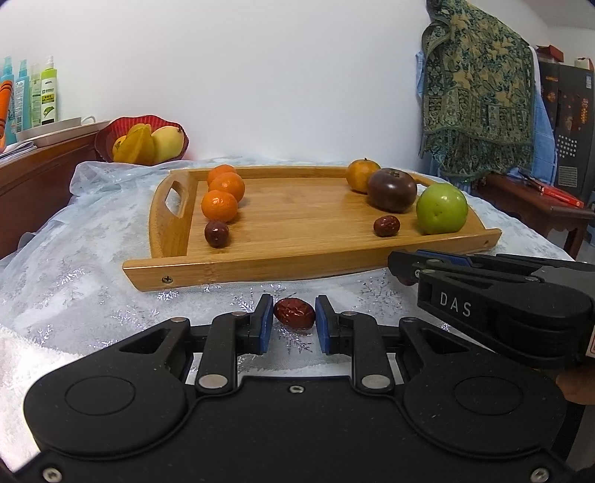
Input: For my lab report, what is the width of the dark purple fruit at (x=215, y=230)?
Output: 0.8 inches
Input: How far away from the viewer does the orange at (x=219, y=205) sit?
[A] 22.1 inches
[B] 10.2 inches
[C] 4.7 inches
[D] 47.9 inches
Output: B
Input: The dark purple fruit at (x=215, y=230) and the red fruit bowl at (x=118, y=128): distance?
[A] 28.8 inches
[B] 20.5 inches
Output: B
